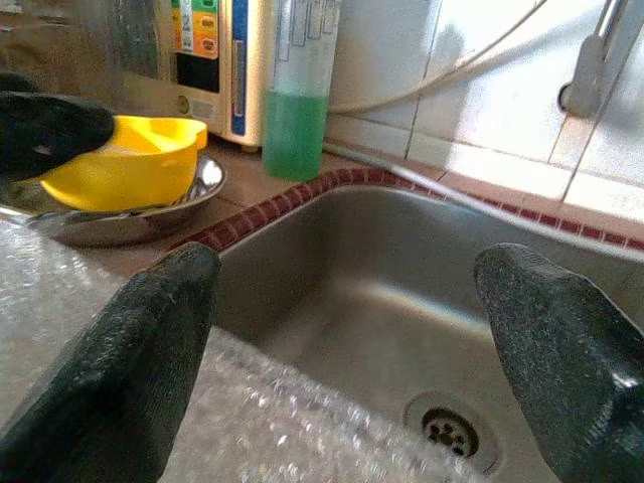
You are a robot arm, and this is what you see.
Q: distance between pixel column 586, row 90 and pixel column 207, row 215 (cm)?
35 cm
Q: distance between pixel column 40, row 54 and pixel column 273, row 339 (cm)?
34 cm
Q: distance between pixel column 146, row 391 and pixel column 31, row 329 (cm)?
14 cm
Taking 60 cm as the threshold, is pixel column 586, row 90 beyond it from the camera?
No
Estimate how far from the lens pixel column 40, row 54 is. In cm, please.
37 cm
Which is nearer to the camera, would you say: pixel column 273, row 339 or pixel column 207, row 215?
Pixel column 207, row 215
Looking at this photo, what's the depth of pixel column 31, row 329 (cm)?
17 cm
